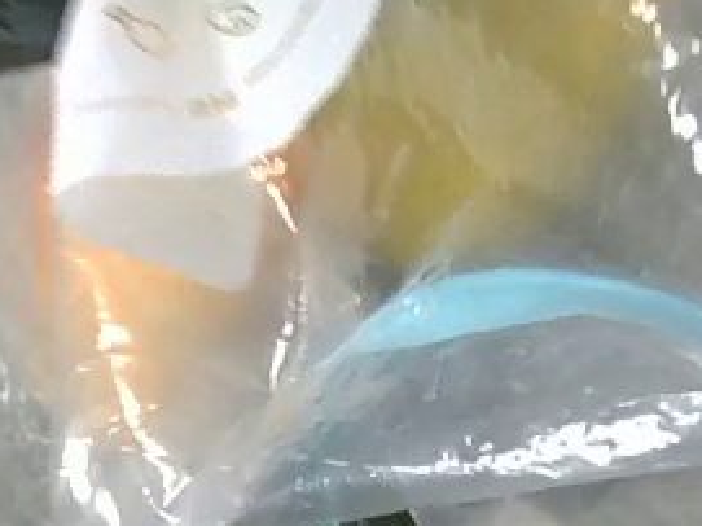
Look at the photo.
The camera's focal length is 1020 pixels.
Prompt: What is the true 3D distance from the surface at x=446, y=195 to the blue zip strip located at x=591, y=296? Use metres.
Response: Approximately 0.051 m.

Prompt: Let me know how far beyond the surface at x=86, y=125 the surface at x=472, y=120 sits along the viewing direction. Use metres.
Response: Approximately 0.124 m.

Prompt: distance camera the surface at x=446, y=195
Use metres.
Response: Approximately 0.278 m.

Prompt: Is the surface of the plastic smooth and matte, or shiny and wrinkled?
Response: shiny and wrinkled

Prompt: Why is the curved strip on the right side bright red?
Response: The curved strip on the right is light blue, not red.

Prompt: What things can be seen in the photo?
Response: clear plastic, a light blue strip, a white piece with markings, something yellowish, something orange

